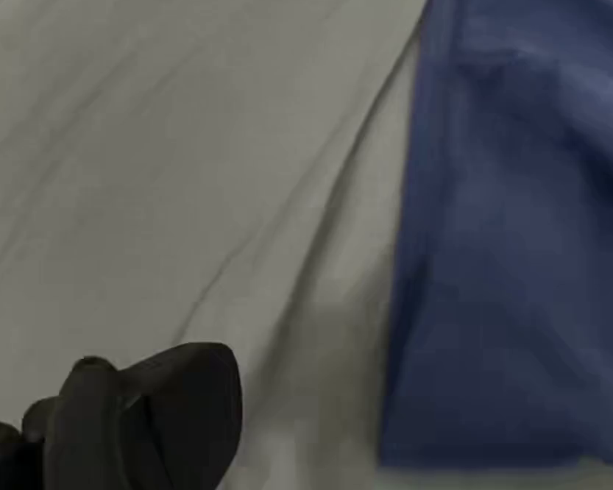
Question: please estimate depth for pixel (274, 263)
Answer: About 12.9 centimetres.

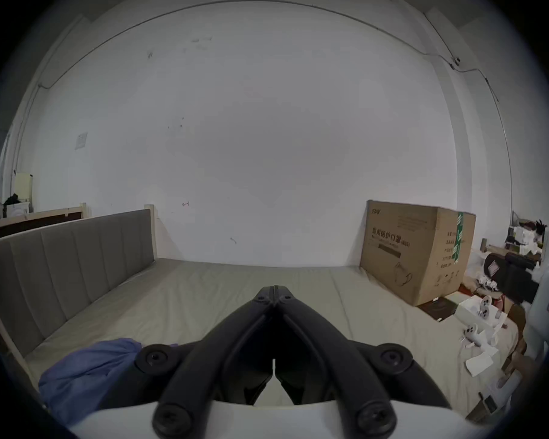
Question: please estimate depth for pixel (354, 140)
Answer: About 104.8 centimetres.

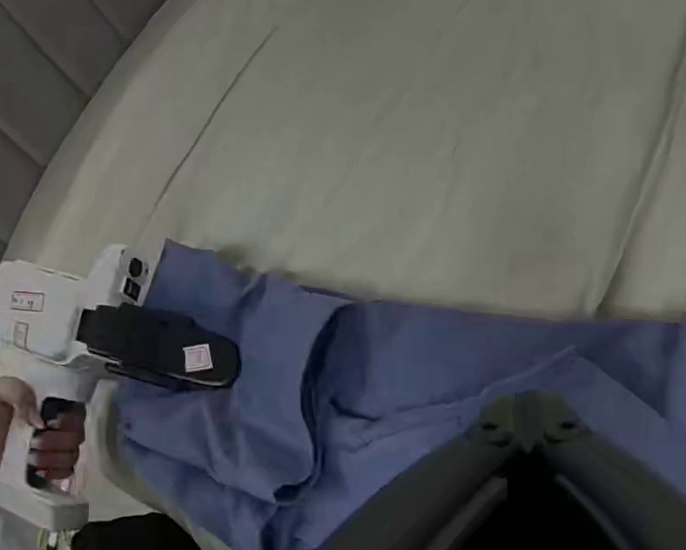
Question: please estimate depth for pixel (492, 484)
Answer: About 7.8 centimetres.

